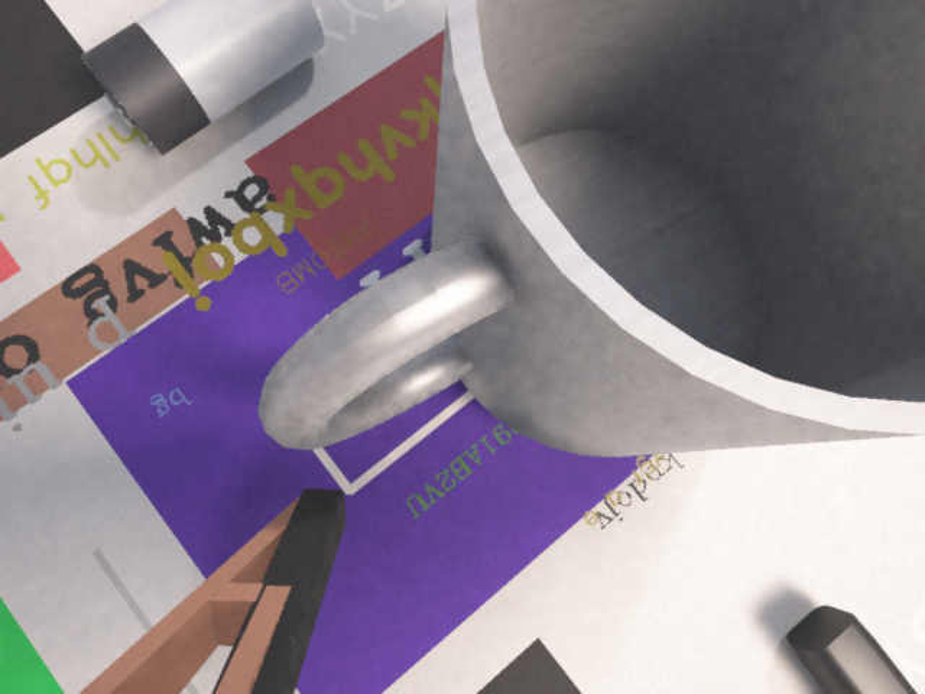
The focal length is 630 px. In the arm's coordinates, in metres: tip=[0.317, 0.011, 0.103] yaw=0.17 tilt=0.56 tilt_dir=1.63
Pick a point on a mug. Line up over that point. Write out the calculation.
Mug: pixel (682, 201)
Going straight down, the gripper lands at: (581, 499)
Gap right in the picture ~ 0.026 m
Gap up in the picture ~ 0.077 m
Picture right, in the arm's axes = (cos(yaw), sin(yaw)) = (cos(0.17), sin(0.17)) = (0.986, 0.169)
Picture up, in the arm's axes = (-sin(yaw), cos(yaw)) = (-0.169, 0.986)
Move = gap right * picture right + gap up * picture up = 0.026 * (0.986, 0.169) + 0.077 * (-0.169, 0.986) = (0.013, 0.080) m
Goal = tip + move = (0.317, 0.011) + (0.013, 0.080) = (0.330, 0.091) m
Length of the move = sqrt(0.013**2 + 0.080**2) = 0.081 m
Lined up before the move (within 0.02 m)? 0.081 >= 0.02, so no
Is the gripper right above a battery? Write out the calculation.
Battery: pixel (200, 61)
Going straight down, the gripper lands at: (581, 499)
Gap right in the picture ~ -0.092 m
Gap up in the picture ~ 0.096 m
Picture right, in the arm's axes = (cos(yaw), sin(yaw)) = (cos(0.17), sin(0.17)) = (0.986, 0.169)
Picture up, in the arm's axes = (-sin(yaw), cos(yaw)) = (-0.169, 0.986)
Move = gap right * picture right + gap up * picture up = -0.092 * (0.986, 0.169) + 0.096 * (-0.169, 0.986) = (-0.107, 0.079) m
Goal = tip + move = (0.317, 0.011) + (-0.107, 0.079) = (0.210, 0.090) m
Length of the move = sqrt((-0.107)**2 + 0.079**2) = 0.133 m
Lined up (within 0.02 m)? 0.133 >= 0.02, so no
